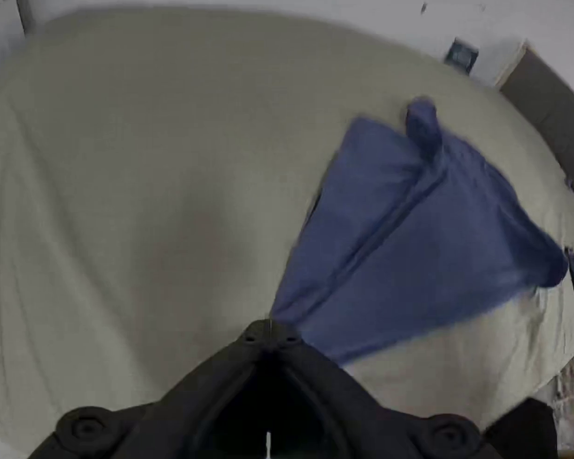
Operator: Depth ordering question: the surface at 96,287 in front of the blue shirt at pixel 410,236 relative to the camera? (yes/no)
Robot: Yes
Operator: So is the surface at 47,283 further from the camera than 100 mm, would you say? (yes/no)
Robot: Yes
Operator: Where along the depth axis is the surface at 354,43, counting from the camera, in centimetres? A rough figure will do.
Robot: 64
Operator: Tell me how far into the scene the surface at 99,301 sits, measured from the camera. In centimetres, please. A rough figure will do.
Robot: 20
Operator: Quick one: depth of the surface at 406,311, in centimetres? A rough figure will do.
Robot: 27
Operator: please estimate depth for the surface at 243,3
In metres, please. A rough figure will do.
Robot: 0.69
